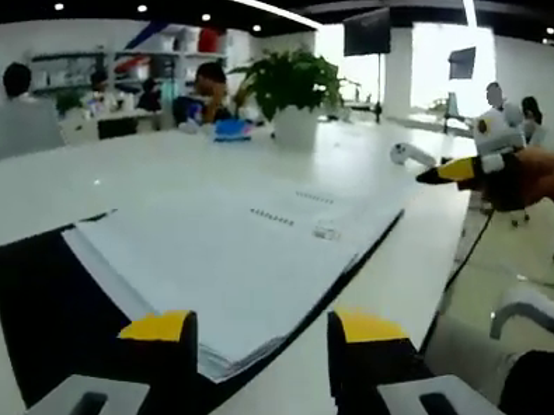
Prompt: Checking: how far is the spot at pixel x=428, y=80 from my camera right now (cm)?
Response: 439.9cm

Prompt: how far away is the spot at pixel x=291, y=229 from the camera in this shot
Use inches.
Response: 13.9in

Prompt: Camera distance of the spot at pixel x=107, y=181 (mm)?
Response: 520mm

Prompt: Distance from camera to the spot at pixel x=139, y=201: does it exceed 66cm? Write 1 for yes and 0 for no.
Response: 0

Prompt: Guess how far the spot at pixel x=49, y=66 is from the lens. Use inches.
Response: 130.6in

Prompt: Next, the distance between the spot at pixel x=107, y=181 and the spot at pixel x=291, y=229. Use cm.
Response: 39.6cm

